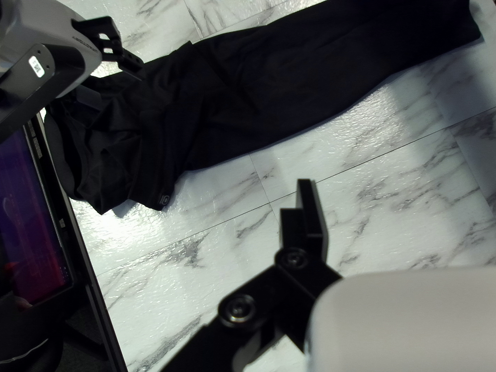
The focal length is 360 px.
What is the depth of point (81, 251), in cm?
60.0
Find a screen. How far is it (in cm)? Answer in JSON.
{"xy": [25, 213], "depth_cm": 63.0}
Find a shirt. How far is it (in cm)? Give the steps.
Location: (273, 89)
Edges: (61, 166), (473, 20)
Size in pixels = sqrt((473 - 61)^2 + (166 - 20)^2) = 437 px
True size: about 69.4 cm
Distance = focal length * true size / size in pixels = 360 * 69.4 / 437 = 57.2 cm
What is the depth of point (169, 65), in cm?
59.9
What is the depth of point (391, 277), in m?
0.079
